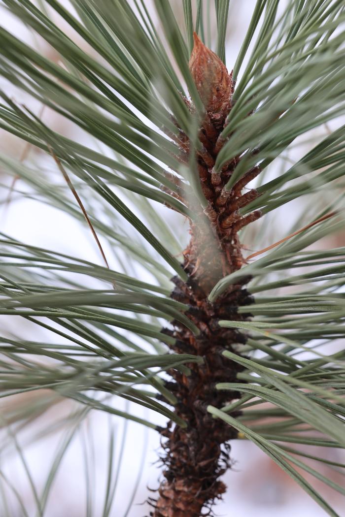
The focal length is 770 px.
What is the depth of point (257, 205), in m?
0.202
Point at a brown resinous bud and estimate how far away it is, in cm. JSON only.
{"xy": [211, 80], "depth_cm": 19.6}
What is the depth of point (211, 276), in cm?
21.2
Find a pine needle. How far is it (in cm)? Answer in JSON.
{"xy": [80, 204], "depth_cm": 18.3}
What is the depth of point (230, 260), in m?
0.212
